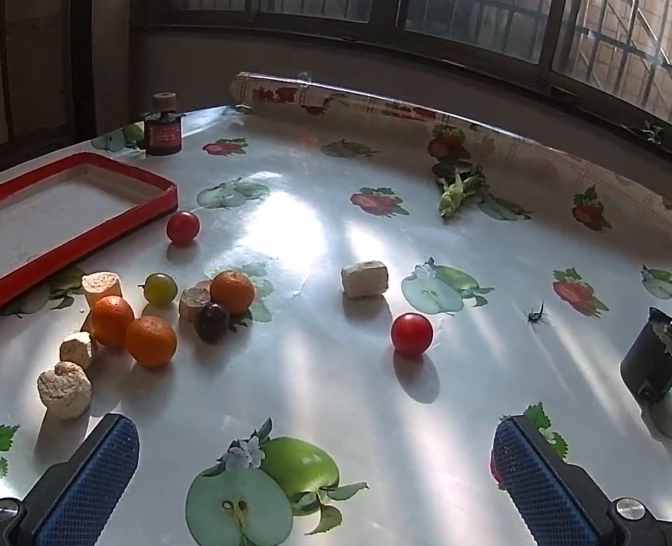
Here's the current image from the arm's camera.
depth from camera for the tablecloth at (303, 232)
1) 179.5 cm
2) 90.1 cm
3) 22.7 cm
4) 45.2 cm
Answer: 4)
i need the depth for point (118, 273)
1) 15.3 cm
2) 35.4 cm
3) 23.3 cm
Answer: 2)
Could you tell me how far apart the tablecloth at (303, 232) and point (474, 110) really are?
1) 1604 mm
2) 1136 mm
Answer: 2)
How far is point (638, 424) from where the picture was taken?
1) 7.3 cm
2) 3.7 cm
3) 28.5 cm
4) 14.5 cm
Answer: 3)
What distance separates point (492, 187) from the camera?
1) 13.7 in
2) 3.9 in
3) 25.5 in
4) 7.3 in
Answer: 3)
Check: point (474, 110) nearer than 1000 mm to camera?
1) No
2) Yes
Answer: 1)
